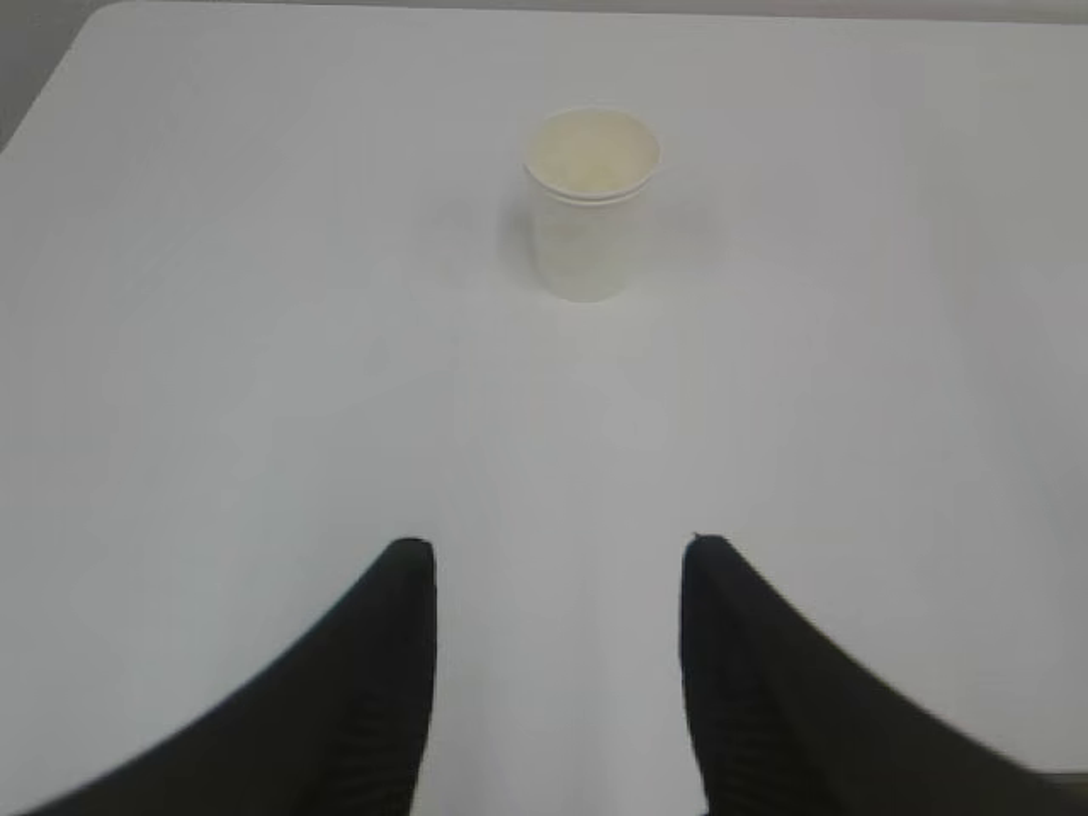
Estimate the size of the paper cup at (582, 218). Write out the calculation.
Real size ≈ 10.2 cm
Edges: (569, 299), (600, 110)
Size in the image = √((600 − 569)² + (299 − 110)²) = 192 px
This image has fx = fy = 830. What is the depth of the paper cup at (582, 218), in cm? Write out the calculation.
Distance = focal length × real size / size in the image = 830 × 10.2 / 192 = 44.1 cm
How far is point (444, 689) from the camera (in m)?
0.339
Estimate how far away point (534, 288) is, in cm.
47.9
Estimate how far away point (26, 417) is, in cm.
41.9
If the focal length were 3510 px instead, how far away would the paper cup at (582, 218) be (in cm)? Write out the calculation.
Distance = focal length × real size / size in the image = 3510 × 10.2 / 192 = 186.5 cm
